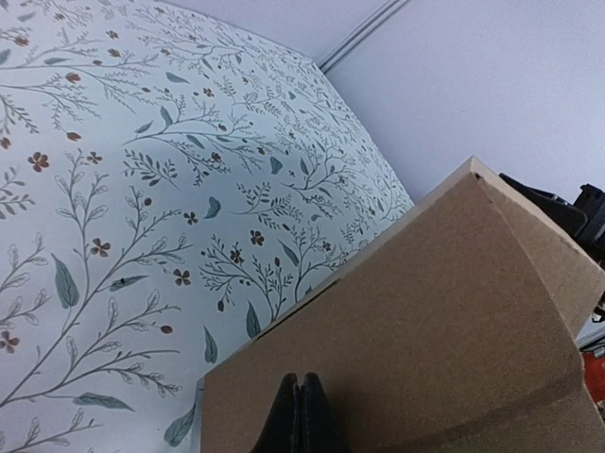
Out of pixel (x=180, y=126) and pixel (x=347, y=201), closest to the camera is pixel (x=180, y=126).
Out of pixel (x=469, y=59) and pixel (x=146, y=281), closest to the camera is pixel (x=146, y=281).
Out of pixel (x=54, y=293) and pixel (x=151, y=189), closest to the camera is pixel (x=54, y=293).
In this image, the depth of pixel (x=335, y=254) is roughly 37.8 cm.
